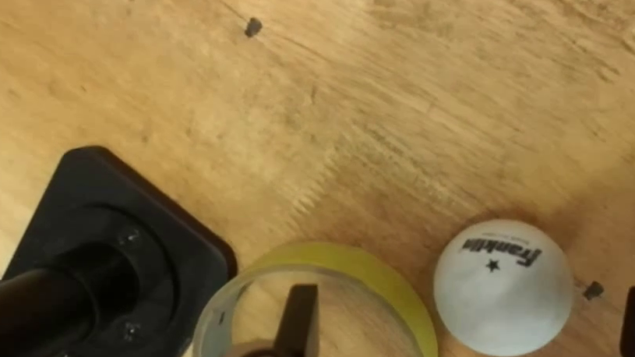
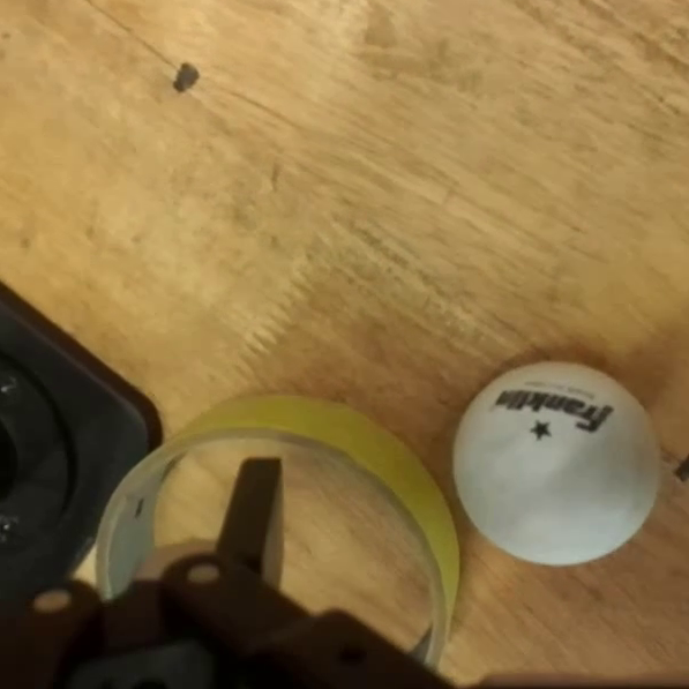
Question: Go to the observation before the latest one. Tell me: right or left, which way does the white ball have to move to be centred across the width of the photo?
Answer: Left

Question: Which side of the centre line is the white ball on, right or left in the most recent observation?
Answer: Right

